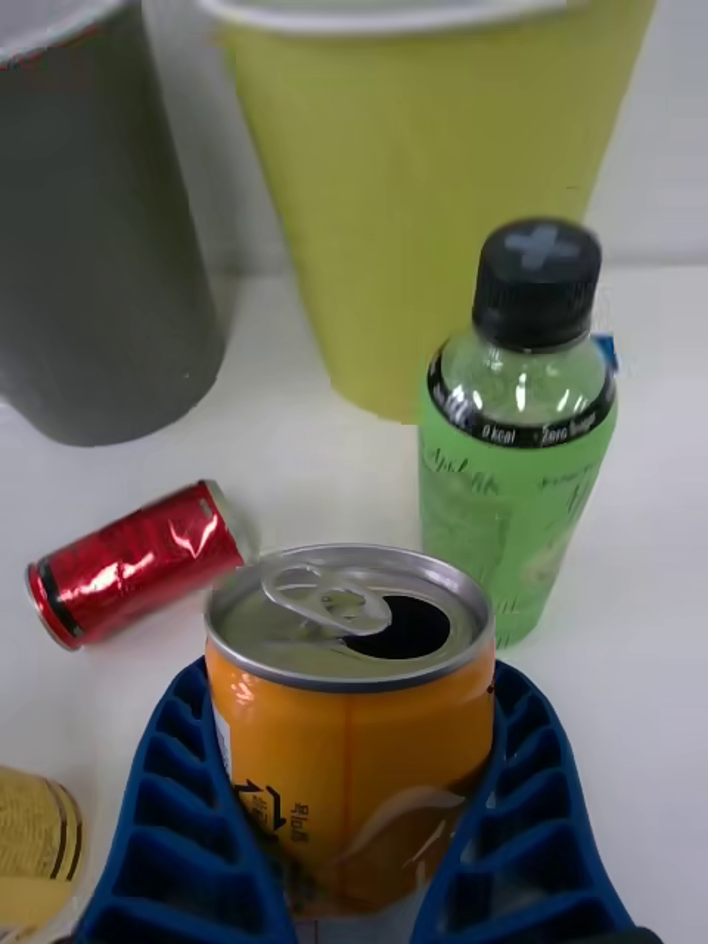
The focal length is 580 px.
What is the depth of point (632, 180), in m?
0.411
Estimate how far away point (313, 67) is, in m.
0.212
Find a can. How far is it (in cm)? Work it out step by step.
Location: (95, 587)
Edges: (39, 615), (235, 518)
Size in the image = √((235 − 39)² + (615 − 518)²) = 219 px
True size ≈ 10.5 cm
Distance from the camera = focal length × true size / size in the image = 580 × 10.5 / 219 = 27.8 cm
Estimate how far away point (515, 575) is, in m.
0.221
